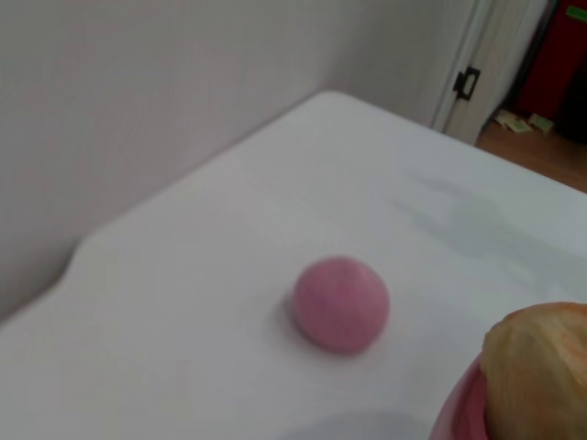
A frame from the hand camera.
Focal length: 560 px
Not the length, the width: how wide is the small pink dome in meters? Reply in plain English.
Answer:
The width across the small pink dome works out to 0.065 meters.
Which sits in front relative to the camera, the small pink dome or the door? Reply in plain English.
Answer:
Of the two, the small pink dome and the door, the one nearest the camera is the small pink dome.
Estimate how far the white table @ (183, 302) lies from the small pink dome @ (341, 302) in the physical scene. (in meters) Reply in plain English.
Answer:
A straight line from the small pink dome to the white table would be 0.111 meters long.
